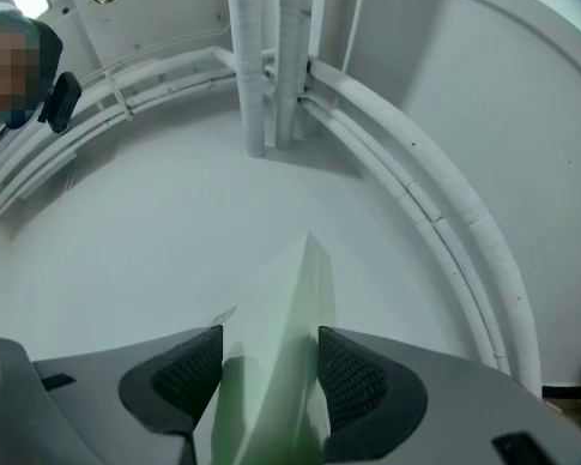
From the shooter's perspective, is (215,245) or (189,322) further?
(215,245)

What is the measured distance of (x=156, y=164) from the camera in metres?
1.045

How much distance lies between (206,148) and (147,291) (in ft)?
3.277

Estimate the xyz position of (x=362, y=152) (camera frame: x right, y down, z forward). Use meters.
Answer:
(0.319, -0.350, 0.755)

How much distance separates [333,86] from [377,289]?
0.955 m

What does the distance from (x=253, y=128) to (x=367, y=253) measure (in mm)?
916

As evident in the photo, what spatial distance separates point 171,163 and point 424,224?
4.745 feet

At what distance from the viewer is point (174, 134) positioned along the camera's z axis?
120.7cm

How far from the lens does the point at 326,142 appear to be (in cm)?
125.8

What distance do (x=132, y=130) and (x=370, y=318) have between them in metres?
2.405

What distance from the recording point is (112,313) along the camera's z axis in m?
0.593

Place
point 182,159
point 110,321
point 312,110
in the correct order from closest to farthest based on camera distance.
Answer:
point 110,321 → point 312,110 → point 182,159

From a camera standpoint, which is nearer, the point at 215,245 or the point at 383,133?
the point at 383,133

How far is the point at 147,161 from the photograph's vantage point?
41.74 inches

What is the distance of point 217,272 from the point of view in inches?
30.27

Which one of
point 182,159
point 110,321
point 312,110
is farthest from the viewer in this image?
point 182,159

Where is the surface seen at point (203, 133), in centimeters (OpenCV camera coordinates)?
(-65.3, -77.6, 121.4)

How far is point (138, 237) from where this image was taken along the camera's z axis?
2.597 ft

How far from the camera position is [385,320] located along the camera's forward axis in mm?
739

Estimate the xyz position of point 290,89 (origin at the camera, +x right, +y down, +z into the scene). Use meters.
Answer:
(0.017, -0.748, 0.823)

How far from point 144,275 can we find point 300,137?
4.311ft

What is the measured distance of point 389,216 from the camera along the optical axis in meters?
1.005

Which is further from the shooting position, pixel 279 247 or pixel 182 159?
pixel 182 159
